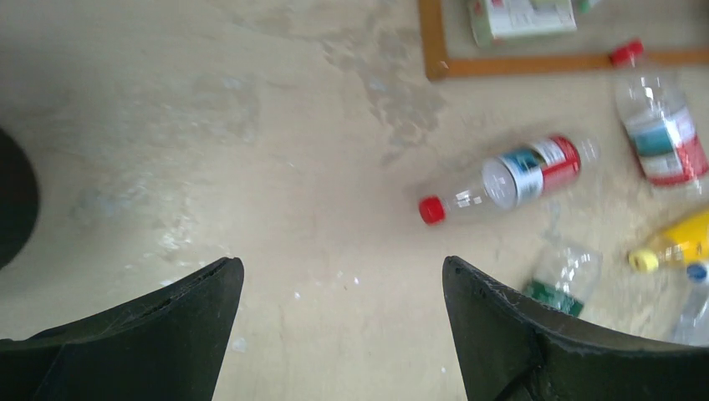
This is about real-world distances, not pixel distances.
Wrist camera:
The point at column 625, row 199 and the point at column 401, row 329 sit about 36.7 cm from each other.
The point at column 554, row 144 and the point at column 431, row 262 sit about 20.1 cm from each other.
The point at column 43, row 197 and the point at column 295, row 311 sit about 28.9 cm from each other.
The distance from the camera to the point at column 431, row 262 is 45.0 cm.
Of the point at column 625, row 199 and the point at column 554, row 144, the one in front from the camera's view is the point at column 554, row 144.
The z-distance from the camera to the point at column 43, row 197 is 36.7 cm.
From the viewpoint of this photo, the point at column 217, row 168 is 39.9 cm away.
